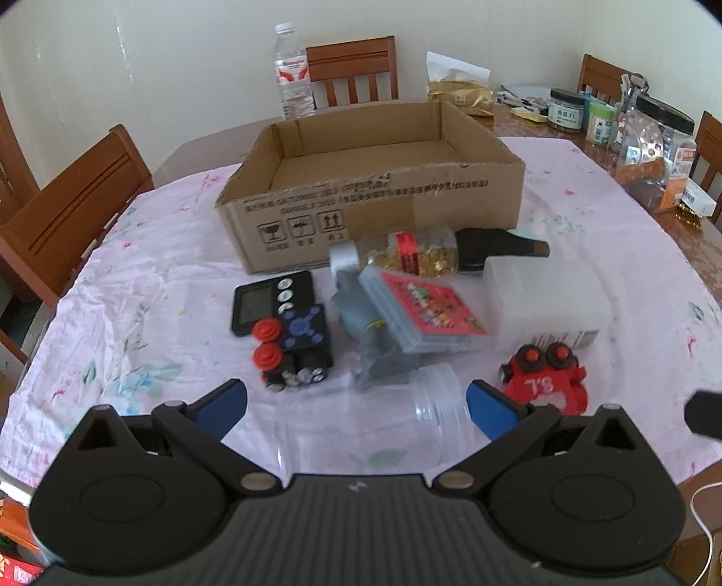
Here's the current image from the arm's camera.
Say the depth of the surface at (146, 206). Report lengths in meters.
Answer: 0.440 m.
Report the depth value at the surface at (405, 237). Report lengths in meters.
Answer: 0.230 m.
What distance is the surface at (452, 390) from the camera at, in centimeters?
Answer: 19.2 cm.
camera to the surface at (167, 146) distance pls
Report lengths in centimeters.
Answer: 123.2 cm.
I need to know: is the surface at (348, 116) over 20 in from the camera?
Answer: No.
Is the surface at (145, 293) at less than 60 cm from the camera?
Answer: Yes.
